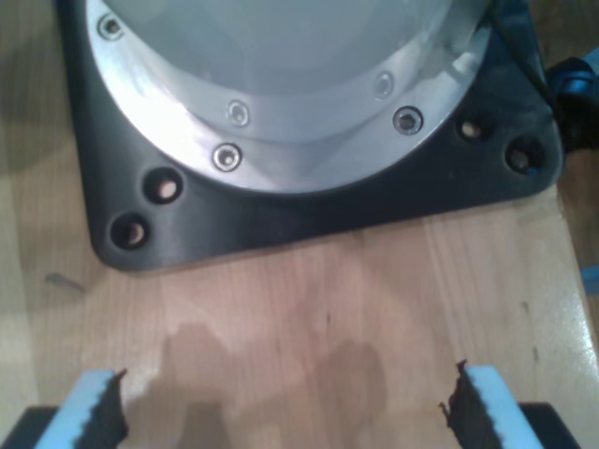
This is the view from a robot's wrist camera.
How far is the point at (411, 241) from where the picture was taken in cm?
17.7 cm
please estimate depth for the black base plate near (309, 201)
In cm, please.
16.4 cm
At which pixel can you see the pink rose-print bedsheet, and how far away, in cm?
I can't find the pink rose-print bedsheet in this picture.
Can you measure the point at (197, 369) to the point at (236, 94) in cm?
9.5 cm
